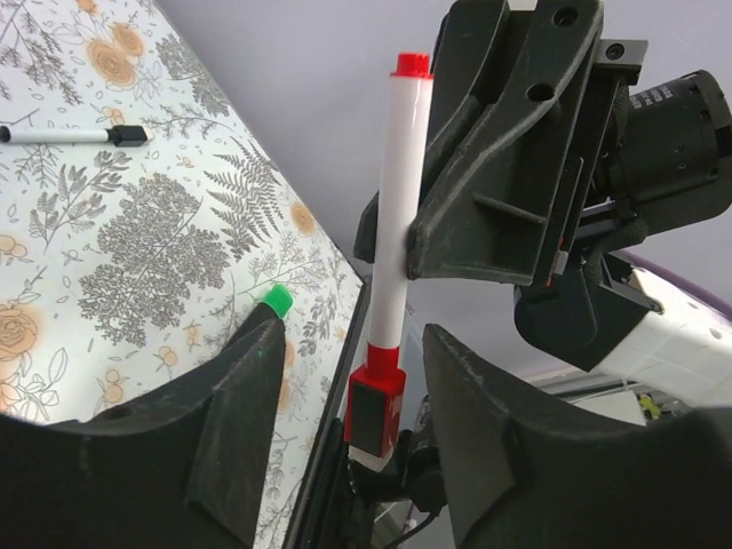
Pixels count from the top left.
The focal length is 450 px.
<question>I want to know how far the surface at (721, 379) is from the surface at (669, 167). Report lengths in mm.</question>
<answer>approximately 148 mm</answer>
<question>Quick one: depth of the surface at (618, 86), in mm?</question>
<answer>approximately 170 mm</answer>
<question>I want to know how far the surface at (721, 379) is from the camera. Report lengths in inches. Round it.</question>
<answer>approximately 11 in</answer>
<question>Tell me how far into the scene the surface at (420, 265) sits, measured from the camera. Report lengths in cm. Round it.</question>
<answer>approximately 11 cm</answer>
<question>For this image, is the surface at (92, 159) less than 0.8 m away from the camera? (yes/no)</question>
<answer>yes</answer>
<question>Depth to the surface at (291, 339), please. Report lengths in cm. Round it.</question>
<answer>approximately 43 cm</answer>
